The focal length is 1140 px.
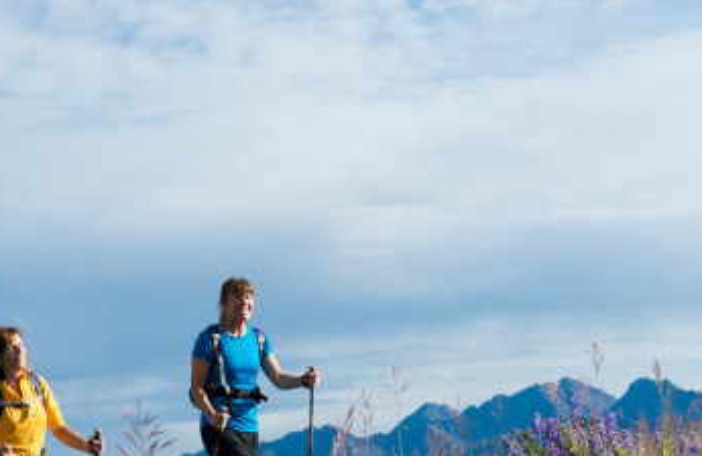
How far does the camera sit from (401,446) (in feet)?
36.0

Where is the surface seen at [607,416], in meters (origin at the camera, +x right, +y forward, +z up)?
(1.90, 8.30, -1.40)

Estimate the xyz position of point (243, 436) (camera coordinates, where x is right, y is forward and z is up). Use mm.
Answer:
(-864, 9083, -1680)

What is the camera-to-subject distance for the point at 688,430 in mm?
10379

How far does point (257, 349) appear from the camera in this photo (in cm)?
933

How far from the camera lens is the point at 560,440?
8199 mm

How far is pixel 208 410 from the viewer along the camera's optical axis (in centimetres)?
882

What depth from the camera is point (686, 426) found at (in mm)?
10750

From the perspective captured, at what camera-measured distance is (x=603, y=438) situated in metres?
7.88

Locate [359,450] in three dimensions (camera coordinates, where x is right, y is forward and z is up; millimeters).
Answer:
(79, 10893, -2160)

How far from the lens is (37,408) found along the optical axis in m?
8.79

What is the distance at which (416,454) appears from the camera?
1245cm
